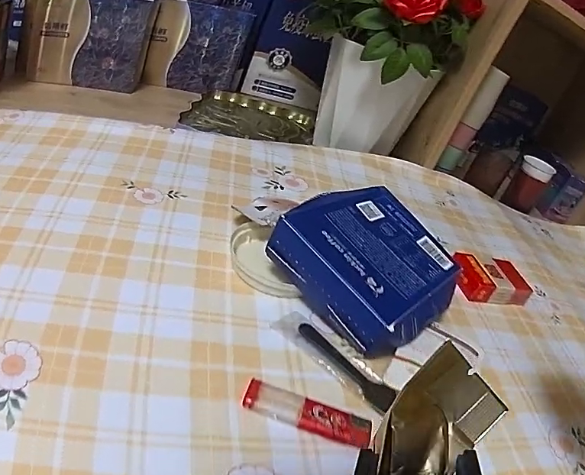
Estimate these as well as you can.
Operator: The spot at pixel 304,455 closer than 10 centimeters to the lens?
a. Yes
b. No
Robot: b. No
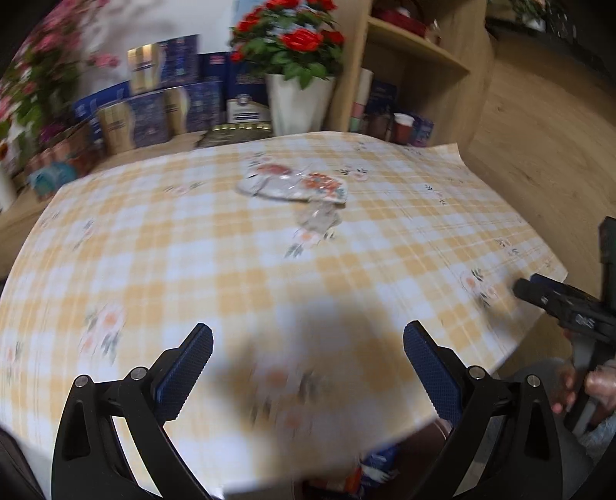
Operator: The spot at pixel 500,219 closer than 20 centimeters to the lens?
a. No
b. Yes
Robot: a. No
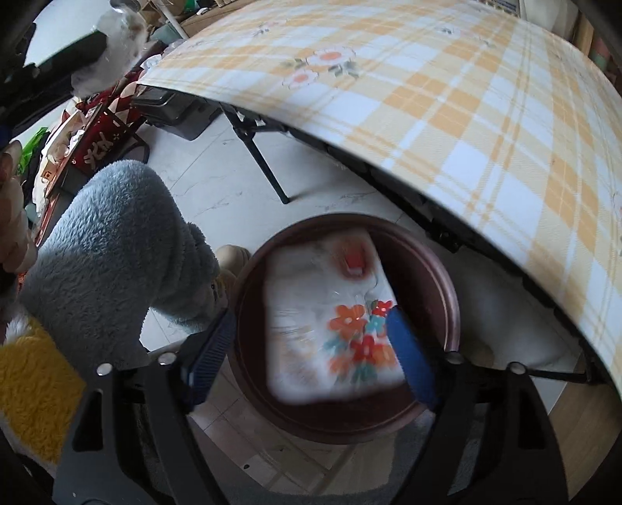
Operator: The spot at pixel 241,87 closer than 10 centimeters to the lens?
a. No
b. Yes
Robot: a. No
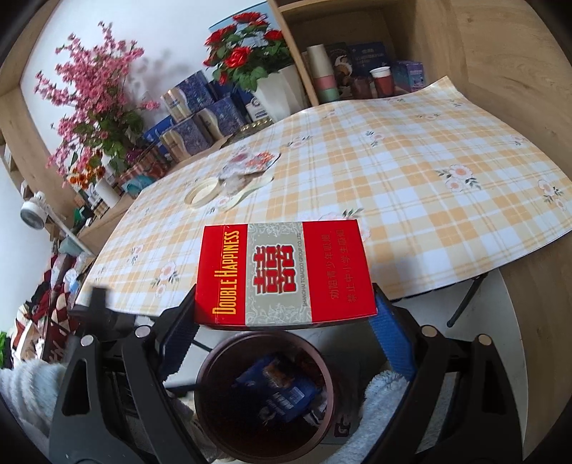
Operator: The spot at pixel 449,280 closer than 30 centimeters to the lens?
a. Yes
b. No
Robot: a. Yes
